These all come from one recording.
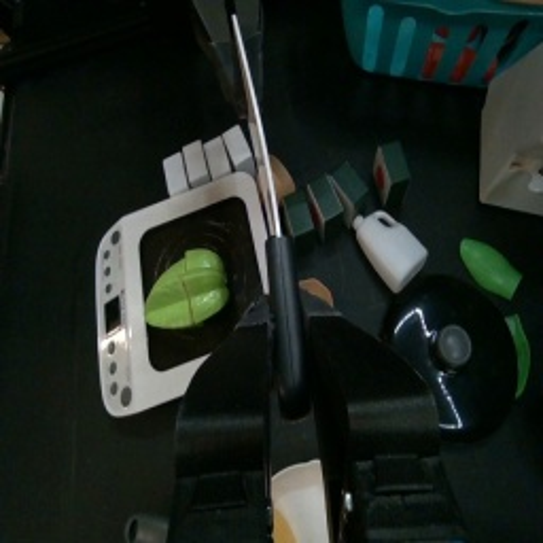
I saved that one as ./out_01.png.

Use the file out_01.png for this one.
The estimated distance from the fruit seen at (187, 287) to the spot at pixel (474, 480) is 10.4 inches.
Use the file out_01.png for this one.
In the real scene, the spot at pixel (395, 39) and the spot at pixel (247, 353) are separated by 14.3 inches, point to point.
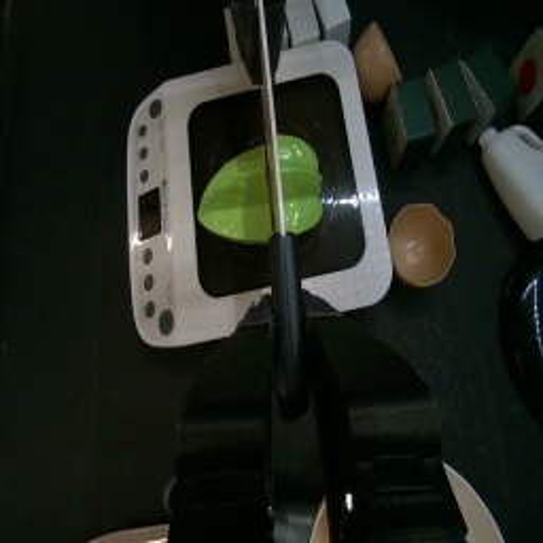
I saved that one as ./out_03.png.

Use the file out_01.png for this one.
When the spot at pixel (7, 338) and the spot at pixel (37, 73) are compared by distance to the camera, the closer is the spot at pixel (7, 338).
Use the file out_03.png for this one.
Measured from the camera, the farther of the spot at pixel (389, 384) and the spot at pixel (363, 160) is the spot at pixel (363, 160).
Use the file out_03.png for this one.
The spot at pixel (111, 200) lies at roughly 11.2 inches from the camera.
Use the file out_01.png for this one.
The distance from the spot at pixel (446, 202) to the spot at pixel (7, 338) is 19.2 inches.
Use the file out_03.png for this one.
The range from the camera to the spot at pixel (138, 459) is 9.4 inches.
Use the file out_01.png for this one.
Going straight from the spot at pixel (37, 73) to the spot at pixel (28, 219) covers 7.9 inches.
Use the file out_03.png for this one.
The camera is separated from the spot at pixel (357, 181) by 8.9 inches.
